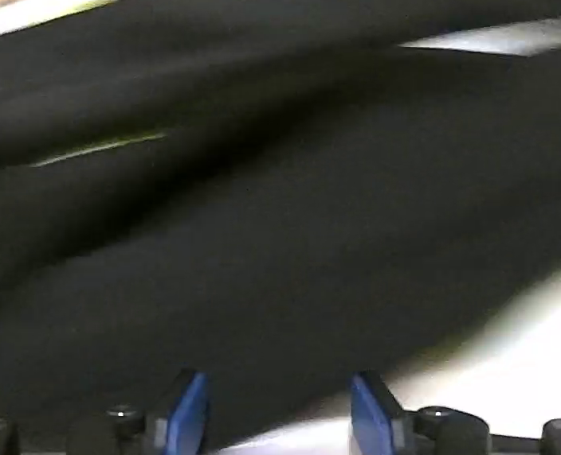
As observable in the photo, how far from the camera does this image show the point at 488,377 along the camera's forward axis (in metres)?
0.17

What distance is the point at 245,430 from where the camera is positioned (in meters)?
0.16

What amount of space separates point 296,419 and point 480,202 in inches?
3.72

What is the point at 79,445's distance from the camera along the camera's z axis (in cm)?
8.3

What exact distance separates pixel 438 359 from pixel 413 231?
0.139 ft

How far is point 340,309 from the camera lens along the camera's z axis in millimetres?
169

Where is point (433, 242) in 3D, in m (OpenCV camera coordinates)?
(0.048, 0.004, 0.183)

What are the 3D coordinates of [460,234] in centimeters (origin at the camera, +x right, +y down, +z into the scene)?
(5.8, 0.2, 18.5)

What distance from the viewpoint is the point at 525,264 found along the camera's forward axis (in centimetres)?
17.9

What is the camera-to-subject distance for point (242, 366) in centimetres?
16.2

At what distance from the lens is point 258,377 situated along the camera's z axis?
0.16 metres

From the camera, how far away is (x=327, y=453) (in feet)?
0.53

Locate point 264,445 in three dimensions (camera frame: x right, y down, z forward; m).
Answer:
(-0.005, 0.061, 0.160)

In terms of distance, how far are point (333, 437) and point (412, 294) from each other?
0.05m

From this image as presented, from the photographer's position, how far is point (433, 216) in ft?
0.62
